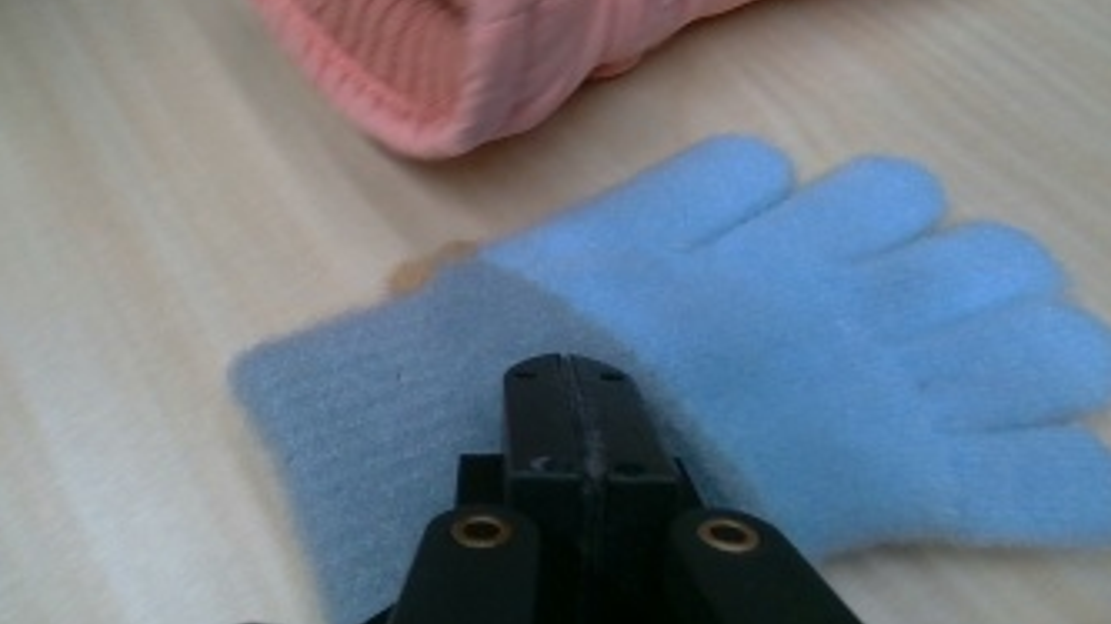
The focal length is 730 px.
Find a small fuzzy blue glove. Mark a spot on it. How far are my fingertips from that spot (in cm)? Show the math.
Where the fingertips would meet: at (546, 402), depth ≈ 11.2 cm
Small fuzzy blue glove: at (865, 358), depth ≈ 10.2 cm
Ahead = object depth − fingertip depth = 10.2 − 11.2 = -1.0 cm
Right of the fingertips ≈ 4.4 cm
Down from the fingertips ≈ -0.7 cm
Distance = √(ahead² + right² + down²) = √((-1.0)² + 4.4² + (-0.7)²) = 4.6 cm
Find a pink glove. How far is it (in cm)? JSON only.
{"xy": [405, 35], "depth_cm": 13.2}
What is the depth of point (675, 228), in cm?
12.1
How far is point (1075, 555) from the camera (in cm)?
11.0
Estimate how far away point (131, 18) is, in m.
0.17
